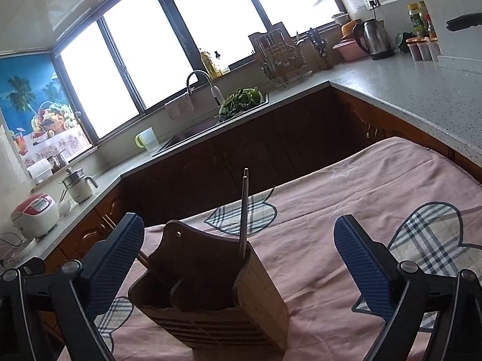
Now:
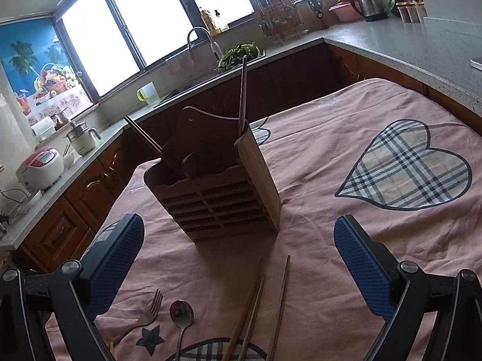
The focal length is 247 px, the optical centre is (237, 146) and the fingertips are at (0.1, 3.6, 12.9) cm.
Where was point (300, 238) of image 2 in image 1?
out of view
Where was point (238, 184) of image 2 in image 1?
[237, 322]
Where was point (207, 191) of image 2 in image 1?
[203, 322]
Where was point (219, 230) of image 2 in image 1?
[217, 346]
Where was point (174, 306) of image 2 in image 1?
out of view
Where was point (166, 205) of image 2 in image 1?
[156, 321]
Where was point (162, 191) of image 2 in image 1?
[150, 312]
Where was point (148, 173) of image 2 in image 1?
[134, 289]
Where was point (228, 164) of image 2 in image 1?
[225, 300]
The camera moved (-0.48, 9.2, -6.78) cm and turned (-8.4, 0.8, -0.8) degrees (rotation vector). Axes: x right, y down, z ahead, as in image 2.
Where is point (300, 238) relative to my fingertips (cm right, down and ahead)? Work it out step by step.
Match in image 1: out of view, so can't triangulate
Depth ≈ 27.8 cm
Right of the camera ≈ 7.7 cm
Down from the camera ≈ 11.2 cm
Offset = (right, down, depth) - fingertips = (7.7, 11.2, 27.8) - (0.1, 3.6, 12.9) = (7.6, 7.6, 14.9) cm
Between the fingers? no
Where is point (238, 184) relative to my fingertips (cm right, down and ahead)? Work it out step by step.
Match in image 1: (237, 322)
Lens distortion: too large to triangulate
Depth ≈ 27.7 cm
Right of the camera = (x - centre x) * depth / focal length = (238 - 237) * 27.7 / 247 = 0.1 cm
Down from the camera = (y - centre y) * depth / focal length = (184 - 146) * 27.7 / 247 = 4.3 cm
Offset = (right, down, depth) - fingertips = (0.1, 4.3, 27.7) - (0.1, 3.6, 12.9) = (0.0, 0.7, 14.8) cm
Between the fingers? no
